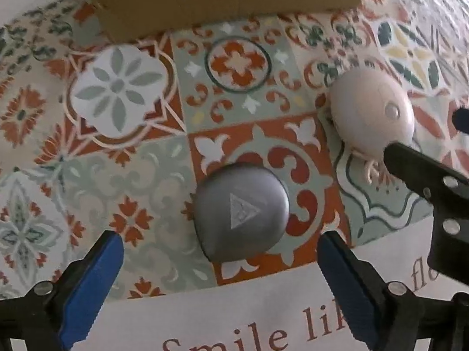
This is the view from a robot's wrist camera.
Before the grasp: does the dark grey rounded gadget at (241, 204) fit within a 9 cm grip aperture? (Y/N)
Y.
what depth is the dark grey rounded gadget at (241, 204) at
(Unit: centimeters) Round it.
Approximately 14 cm.
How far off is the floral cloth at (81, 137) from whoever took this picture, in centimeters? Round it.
Approximately 17 cm.
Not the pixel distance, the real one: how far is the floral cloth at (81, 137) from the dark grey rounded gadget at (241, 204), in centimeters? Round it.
Approximately 12 cm.
